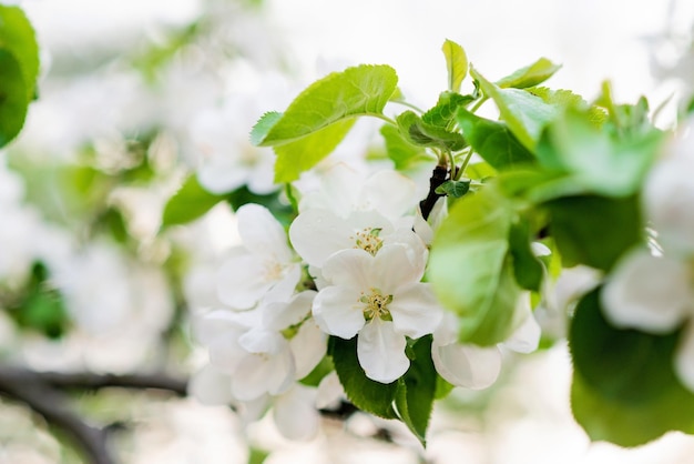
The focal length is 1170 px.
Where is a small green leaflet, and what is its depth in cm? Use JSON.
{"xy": [477, 266], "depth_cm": 30.6}
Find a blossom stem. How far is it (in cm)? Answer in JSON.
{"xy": [432, 193], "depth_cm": 37.6}
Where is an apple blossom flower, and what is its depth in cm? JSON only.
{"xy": [377, 305], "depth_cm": 36.8}
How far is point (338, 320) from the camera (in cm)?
36.2
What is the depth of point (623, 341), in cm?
30.0
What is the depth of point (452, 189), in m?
0.356
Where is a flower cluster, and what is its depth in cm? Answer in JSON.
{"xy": [333, 296], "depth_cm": 36.1}
